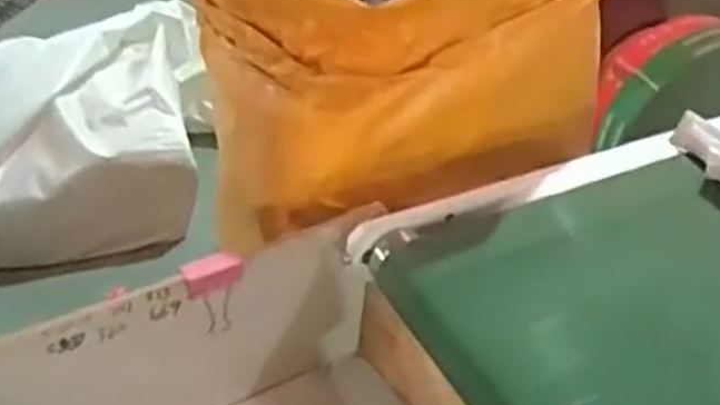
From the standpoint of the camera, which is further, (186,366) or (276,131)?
(276,131)

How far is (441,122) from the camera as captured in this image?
2.315 feet

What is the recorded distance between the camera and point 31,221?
1437mm

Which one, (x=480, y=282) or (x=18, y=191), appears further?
(x=18, y=191)

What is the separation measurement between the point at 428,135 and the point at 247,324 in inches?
8.49

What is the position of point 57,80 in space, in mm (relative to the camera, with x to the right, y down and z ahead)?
(-533, -215, 1552)

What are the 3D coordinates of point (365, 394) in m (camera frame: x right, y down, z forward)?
(0.005, 0.151, 0.681)

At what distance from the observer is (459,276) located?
59.4 centimetres

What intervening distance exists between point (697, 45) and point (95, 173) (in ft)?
3.317

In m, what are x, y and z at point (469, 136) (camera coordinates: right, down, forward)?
(0.096, -0.058, 0.750)

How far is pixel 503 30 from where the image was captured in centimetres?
64.2

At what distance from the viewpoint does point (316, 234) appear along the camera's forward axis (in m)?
0.633

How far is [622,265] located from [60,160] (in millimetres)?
1144

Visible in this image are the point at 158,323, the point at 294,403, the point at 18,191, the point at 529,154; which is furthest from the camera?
the point at 18,191

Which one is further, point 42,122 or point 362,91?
point 42,122

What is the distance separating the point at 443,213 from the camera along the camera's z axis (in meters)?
0.636

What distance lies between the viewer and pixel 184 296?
587 millimetres

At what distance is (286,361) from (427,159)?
0.687 ft

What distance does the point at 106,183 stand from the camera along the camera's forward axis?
1466mm

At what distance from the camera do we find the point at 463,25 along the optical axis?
0.623 m

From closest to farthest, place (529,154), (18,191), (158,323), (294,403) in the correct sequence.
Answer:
1. (158,323)
2. (294,403)
3. (529,154)
4. (18,191)

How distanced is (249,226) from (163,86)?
86.6 cm

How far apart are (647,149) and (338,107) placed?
0.267 metres
